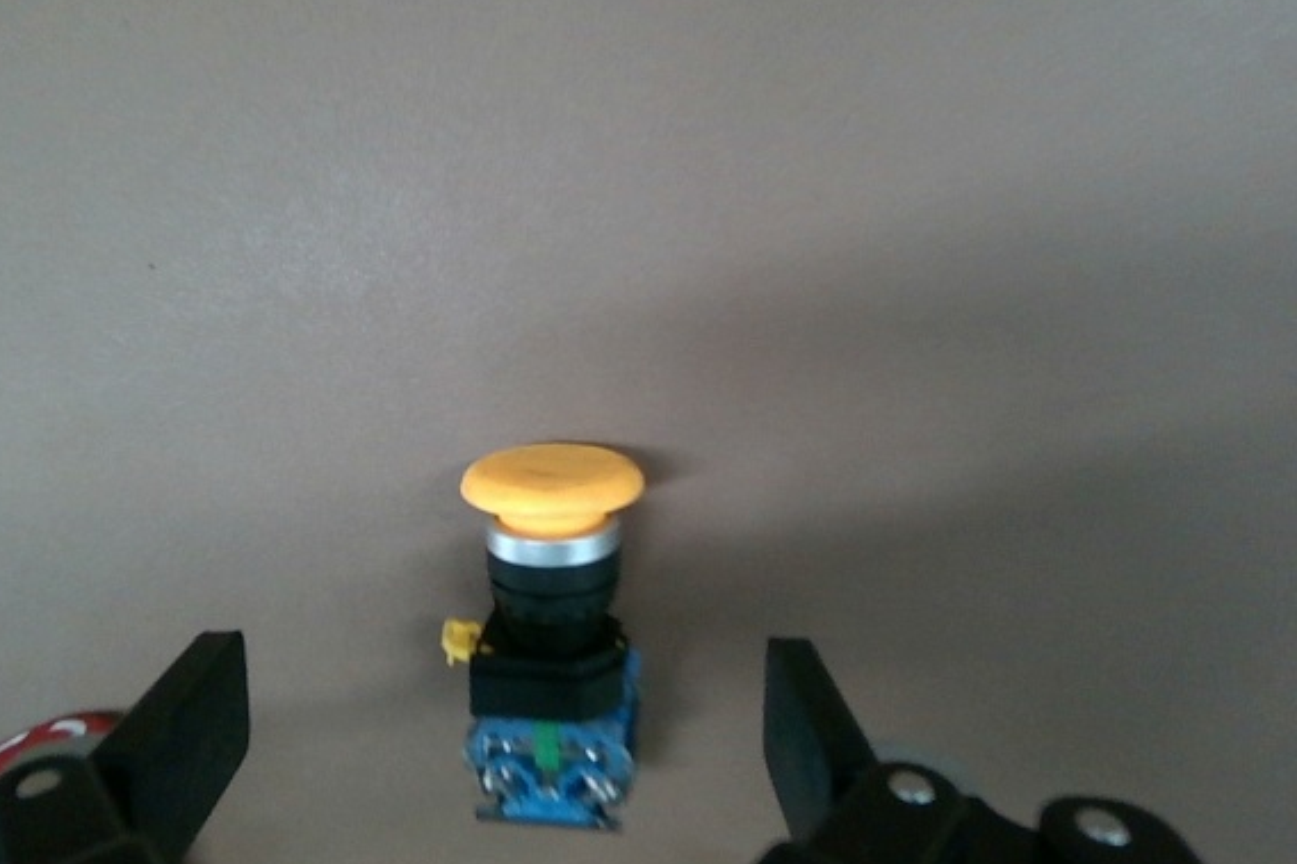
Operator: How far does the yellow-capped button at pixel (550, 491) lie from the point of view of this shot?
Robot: 18.5 cm
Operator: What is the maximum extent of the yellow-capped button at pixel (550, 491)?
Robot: 3.9 cm
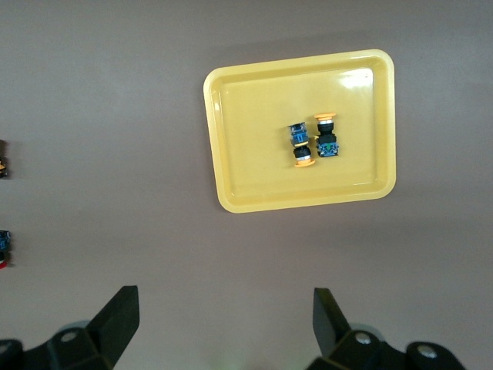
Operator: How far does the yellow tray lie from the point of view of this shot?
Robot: 55.4 cm
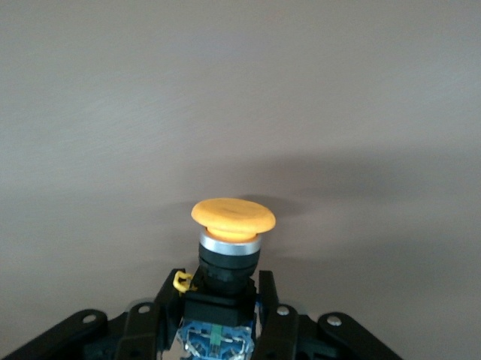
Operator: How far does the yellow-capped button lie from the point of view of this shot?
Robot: 12.5 cm
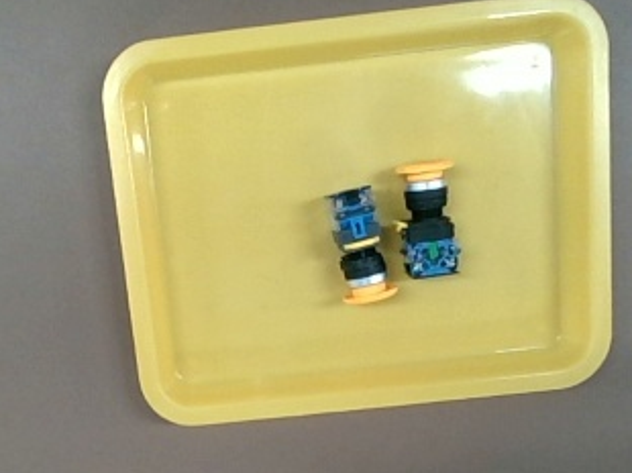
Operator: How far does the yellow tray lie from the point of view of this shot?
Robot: 55.4 cm
